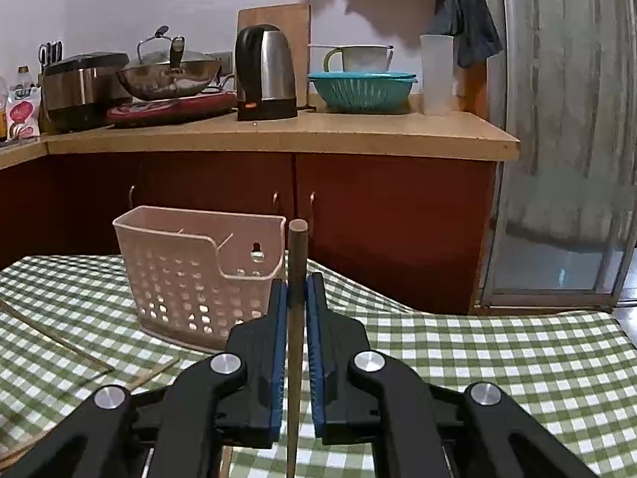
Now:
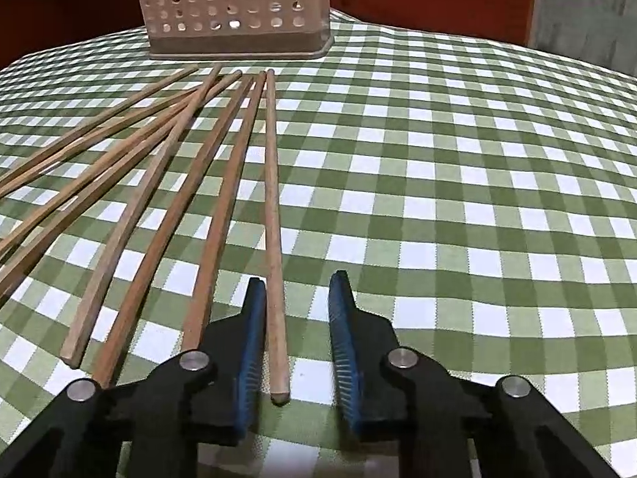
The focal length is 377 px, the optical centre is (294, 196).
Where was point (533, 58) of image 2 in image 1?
[462, 333]
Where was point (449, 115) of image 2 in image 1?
hidden
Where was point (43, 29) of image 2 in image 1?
[41, 212]
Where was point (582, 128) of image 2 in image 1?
hidden
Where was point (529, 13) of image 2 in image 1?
[482, 241]
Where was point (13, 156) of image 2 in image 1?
[36, 411]
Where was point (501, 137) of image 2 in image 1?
hidden
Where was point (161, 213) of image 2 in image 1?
out of view
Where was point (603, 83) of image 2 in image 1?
[525, 345]
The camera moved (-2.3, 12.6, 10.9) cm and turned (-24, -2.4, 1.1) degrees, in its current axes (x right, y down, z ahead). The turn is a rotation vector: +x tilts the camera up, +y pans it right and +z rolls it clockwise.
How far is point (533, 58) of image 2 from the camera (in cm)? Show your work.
Same point in image 1: (462, 333)
Lens distortion: too large to triangulate
Depth by eye ~ 30.3 cm
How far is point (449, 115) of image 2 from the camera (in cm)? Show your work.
Same point in image 1: hidden, so can't triangulate
Depth by eye ~ 22.1 cm
